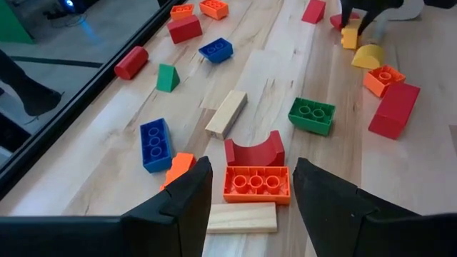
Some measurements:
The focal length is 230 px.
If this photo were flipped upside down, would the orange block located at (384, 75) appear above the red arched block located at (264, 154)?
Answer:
no
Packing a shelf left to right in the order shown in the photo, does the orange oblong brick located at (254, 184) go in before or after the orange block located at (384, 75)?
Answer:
before
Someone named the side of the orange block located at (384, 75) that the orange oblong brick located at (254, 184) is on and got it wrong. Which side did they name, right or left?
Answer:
right
